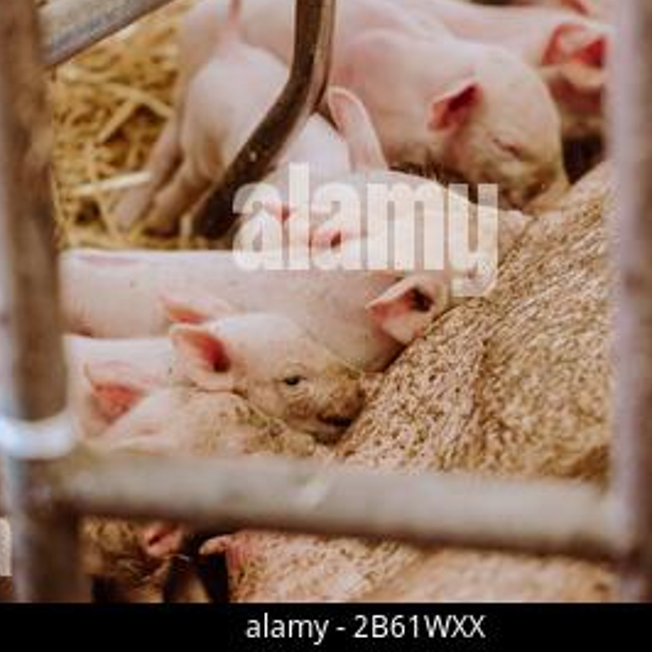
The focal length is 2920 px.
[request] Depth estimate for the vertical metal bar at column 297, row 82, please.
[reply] 2.32 m
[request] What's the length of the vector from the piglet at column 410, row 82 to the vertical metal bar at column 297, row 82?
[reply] 0.22 m
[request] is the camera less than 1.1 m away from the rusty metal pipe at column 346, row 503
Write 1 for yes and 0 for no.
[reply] 0
